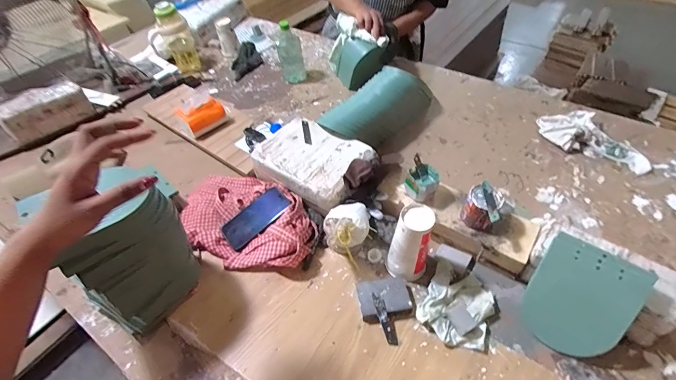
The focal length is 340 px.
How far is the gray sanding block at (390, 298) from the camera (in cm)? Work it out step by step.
Edges: (359, 304), (409, 292)
Real size ≈ 9.9 cm
Size in the image = √((409 - 359)² + (304 - 292)²) = 51 px
Depth = focal length × real size / size in the image = 340 × 9.9 / 51 = 66.0 cm
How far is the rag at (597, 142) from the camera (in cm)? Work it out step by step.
Edges: (535, 122), (648, 159)
Real size ≈ 31.8 cm
Size in the image = √((648 - 535)² + (159 - 122)²) = 119 px
Depth = focal length × real size / size in the image = 340 × 31.8 / 119 = 90.9 cm
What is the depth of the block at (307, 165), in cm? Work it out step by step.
Edges: (269, 137), (359, 186)
Real size ≈ 25.5 cm
Size in the image = √((359 - 269)² + (186 - 137)²) = 102 px
Depth = focal length × real size / size in the image = 340 × 25.5 / 102 = 85.0 cm
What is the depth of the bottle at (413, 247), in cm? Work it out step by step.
Edges: (418, 203), (401, 279)
Real size ≈ 15.2 cm
Size in the image = √((418 - 401)² + (279 - 203)²) = 78 px
Depth = focal length × real size / size in the image = 340 × 15.2 / 78 = 66.3 cm
